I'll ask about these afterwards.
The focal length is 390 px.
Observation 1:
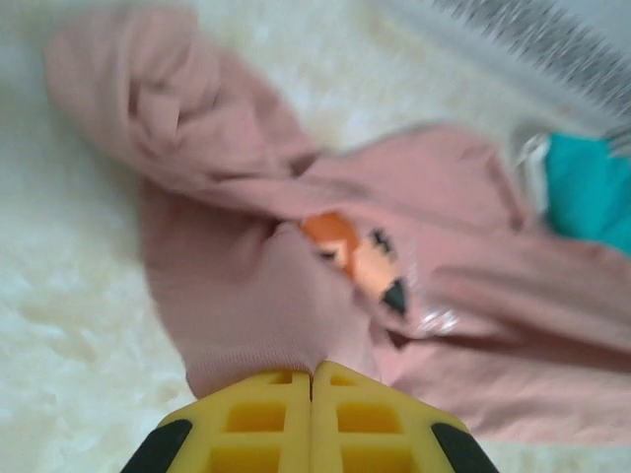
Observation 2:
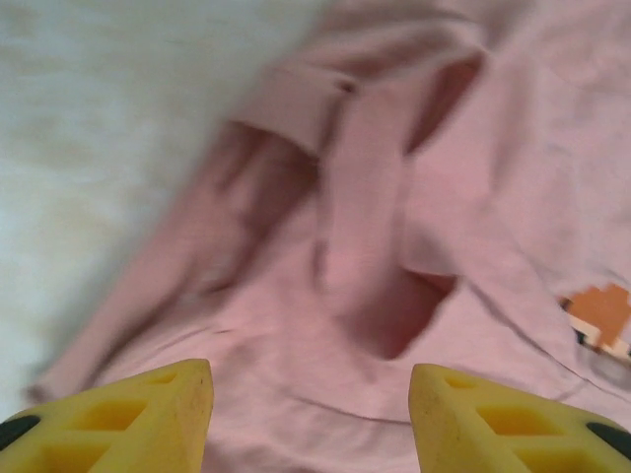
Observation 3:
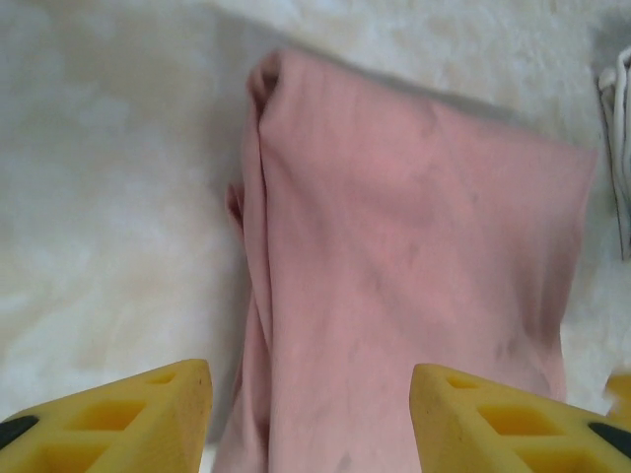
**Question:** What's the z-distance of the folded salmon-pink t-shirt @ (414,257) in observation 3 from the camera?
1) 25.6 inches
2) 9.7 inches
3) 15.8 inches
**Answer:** 2) 9.7 inches

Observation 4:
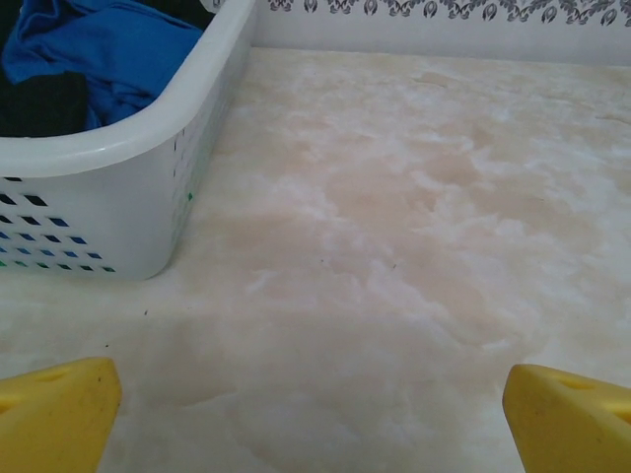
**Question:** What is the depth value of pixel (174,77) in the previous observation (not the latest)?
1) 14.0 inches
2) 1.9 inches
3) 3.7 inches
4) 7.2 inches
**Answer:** 4) 7.2 inches

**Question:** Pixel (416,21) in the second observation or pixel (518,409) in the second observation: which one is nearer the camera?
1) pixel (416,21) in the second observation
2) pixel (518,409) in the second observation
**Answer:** 2) pixel (518,409) in the second observation

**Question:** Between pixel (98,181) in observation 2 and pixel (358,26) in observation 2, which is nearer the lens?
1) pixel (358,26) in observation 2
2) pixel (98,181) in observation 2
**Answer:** 2) pixel (98,181) in observation 2

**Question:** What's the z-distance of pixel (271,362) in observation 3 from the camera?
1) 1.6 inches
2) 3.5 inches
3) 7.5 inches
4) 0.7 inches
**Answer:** 3) 7.5 inches

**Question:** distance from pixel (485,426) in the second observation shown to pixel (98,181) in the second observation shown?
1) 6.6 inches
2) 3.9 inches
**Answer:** 1) 6.6 inches

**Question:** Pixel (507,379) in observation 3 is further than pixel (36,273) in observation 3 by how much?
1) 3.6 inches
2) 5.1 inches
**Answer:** 2) 5.1 inches

